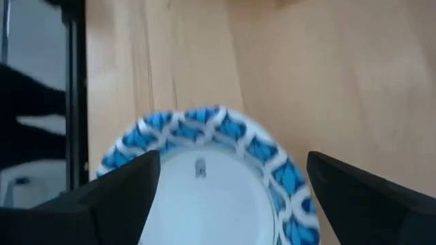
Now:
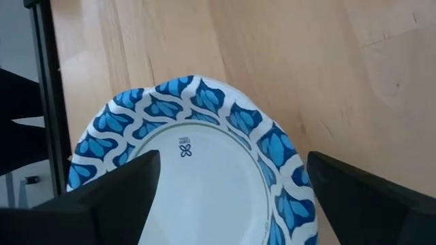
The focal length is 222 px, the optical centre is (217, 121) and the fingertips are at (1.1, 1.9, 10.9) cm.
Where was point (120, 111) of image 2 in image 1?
[148, 131]
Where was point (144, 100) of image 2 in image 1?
[172, 124]
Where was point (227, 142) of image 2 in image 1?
[240, 168]
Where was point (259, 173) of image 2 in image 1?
[269, 200]
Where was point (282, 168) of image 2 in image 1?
[293, 197]
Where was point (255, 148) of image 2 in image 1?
[267, 176]
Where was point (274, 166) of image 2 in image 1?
[285, 193]
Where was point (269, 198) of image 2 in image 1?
[277, 222]
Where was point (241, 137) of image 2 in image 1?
[255, 166]
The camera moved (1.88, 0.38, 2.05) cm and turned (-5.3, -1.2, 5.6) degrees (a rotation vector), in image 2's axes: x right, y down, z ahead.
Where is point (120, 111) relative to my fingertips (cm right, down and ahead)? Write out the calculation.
Same point in image 1: (148, 131)
Lens distortion: small
Without the rotation = (148, 131) rotated by (5.3, 1.2, -5.6) degrees = (153, 117)
Shift in x = 153 − 120 = 33 px
Pixels from centre = 153 − 217 = -64 px
Depth = (focal length × move right − pixels from centre × move ahead) / shift = (222 × 1.88 − (-64) × 2.05) / 33 = (417.36 − (-131.2)) / 33 = 548.56 / 33 = 16.6 cm
Right of the camera = (x − centre x) × depth / focal length = (120 − 217) × 16.6 / 222 = -7.3 cm
Down from the camera = (y − centre y) × depth / focal length = (111 − 121) × 16.6 / 222 = -0.7 cm
Offset = (right, down, depth) − fingertips = (-7.3, -0.7, 16.6) − (1.1, 1.9, 10.9) = (-8.4, -2.6, 5.7) cm
If I closed now, would that point be between the fingertips? no
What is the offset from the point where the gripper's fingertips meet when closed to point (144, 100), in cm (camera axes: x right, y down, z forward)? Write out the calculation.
Same point in image 1: (172, 124)
Lens distortion: small
Without the rotation = (172, 124) rotated by (5.3, 1.2, -5.6) degrees = (176, 108)
Shift in x = 176 − 144 = 32 px
Pixels from centre = 176 − 217 = -41 px
Depth = (focal length × move right − pixels from centre × move ahead) / shift = (222 × 1.88 − (-41) × 2.05) / 32 = (417.36 − (-84.05)) / 32 = 501.41 / 32 = 15.7 cm
Right of the camera = (x − centre x) × depth / focal length = (144 − 217) × 15.7 / 222 = -5.2 cm
Down from the camera = (y − centre y) × depth / focal length = (100 − 121) × 15.7 / 222 = -1.5 cm
Offset = (right, down, depth) − fingertips = (-5.2, -1.5, 15.7) − (1.1, 1.9, 10.9) = (-6.3, -3.4, 4.8) cm
If I closed now, would that point be between the fingertips? no
